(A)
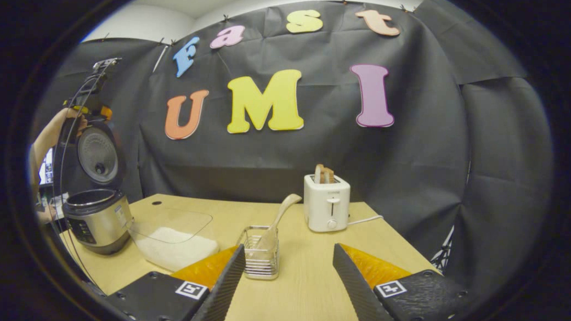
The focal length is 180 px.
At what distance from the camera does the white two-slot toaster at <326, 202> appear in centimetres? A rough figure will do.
47
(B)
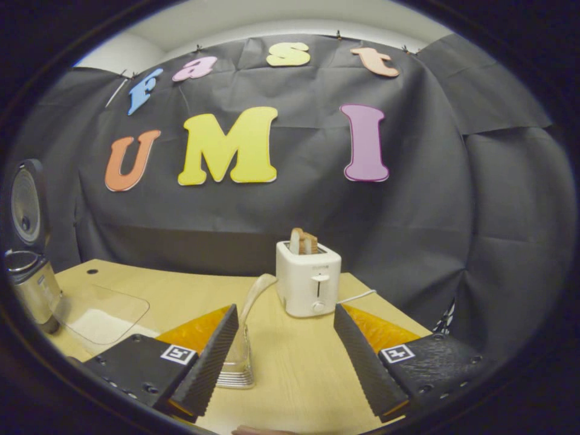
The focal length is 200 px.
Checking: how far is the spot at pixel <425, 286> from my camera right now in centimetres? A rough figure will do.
54
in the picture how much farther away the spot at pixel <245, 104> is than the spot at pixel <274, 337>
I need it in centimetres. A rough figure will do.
27
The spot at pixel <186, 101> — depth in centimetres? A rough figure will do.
59
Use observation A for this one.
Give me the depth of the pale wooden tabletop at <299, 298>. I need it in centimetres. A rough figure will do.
22
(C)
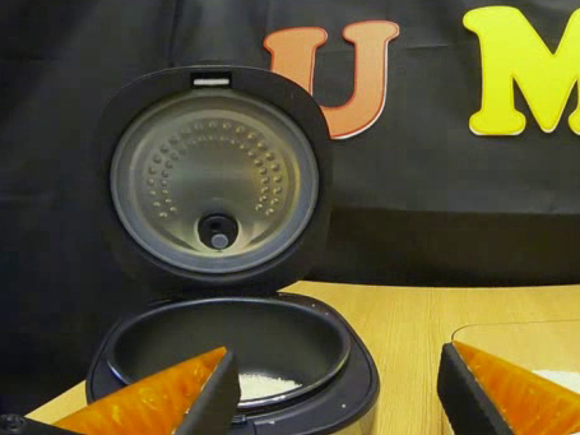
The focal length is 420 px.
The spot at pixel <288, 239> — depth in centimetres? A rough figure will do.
39
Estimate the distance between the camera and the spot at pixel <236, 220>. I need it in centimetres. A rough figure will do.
39
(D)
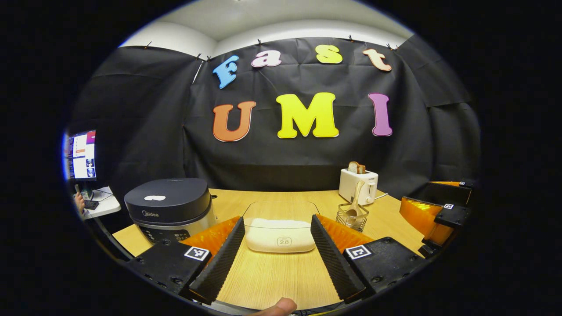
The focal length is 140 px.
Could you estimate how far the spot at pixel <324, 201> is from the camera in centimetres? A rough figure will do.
60
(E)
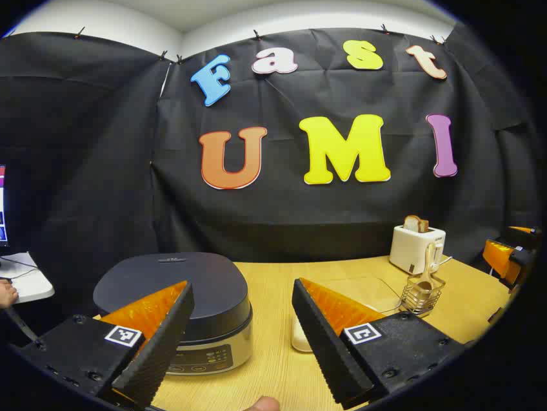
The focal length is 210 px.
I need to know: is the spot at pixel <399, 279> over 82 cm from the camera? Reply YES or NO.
NO
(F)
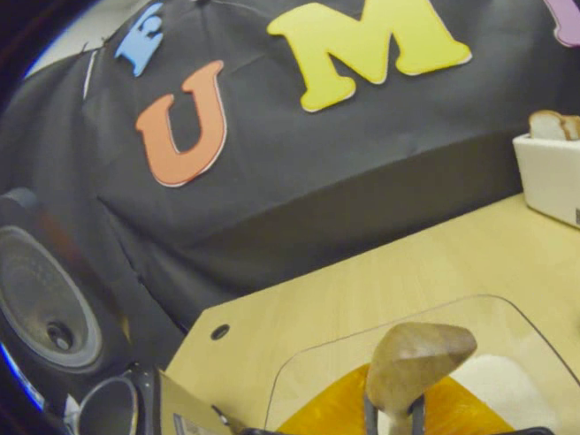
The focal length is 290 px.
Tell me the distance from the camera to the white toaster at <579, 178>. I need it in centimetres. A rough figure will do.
24
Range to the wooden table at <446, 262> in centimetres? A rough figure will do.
41
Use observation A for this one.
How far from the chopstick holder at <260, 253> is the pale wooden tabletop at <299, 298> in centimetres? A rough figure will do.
12
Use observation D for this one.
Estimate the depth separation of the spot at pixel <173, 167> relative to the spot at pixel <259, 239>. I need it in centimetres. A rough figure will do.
51
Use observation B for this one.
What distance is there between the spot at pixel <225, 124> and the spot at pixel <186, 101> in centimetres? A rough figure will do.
28
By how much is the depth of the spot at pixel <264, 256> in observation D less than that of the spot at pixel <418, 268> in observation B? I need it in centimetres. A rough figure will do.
31
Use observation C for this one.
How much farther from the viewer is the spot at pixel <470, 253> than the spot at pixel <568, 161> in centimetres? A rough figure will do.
13
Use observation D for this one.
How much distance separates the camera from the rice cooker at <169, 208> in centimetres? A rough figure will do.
18
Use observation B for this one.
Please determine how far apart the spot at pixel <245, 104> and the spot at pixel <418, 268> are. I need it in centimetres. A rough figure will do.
93
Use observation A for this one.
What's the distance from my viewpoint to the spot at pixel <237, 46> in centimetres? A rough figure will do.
76
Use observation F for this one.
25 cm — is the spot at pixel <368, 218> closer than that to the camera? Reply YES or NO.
NO
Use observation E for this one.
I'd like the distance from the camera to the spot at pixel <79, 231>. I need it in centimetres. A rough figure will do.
55
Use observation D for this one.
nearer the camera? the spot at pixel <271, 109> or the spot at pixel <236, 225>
spot at pixel <236, 225>
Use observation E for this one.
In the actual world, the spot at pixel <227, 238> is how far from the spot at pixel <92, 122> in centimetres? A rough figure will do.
85
